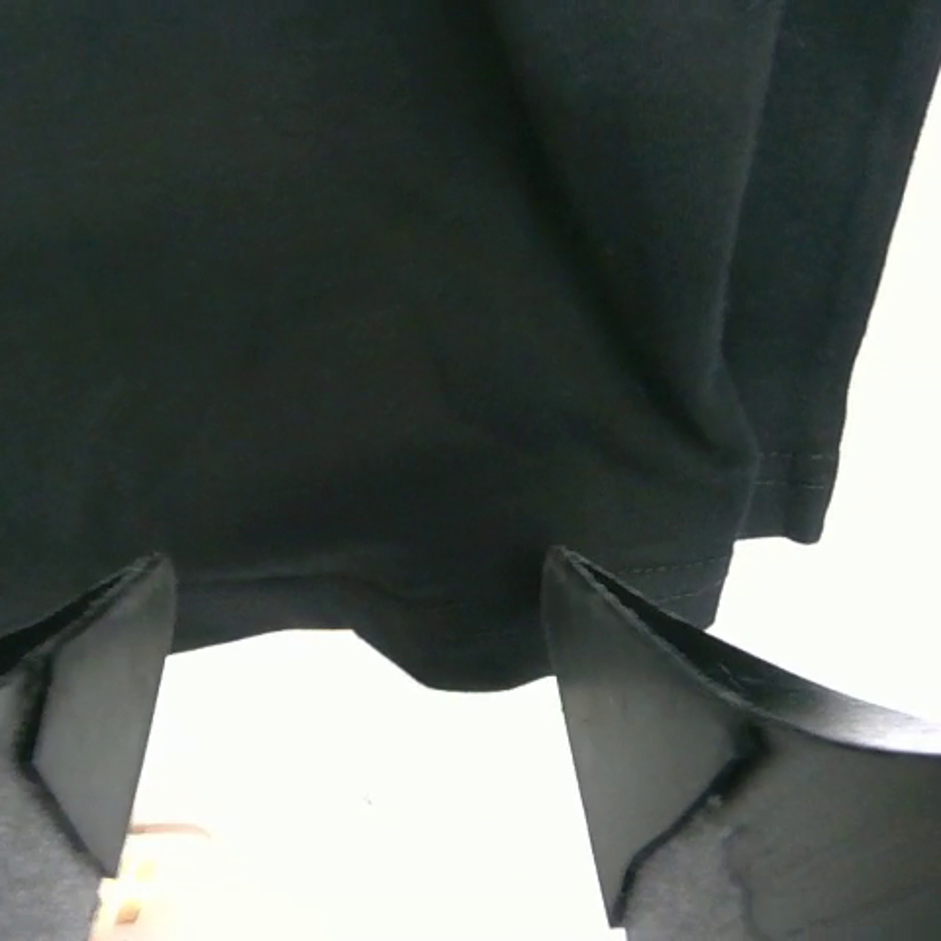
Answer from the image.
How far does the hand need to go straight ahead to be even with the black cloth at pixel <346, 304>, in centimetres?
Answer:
Looks like 3.6 cm.
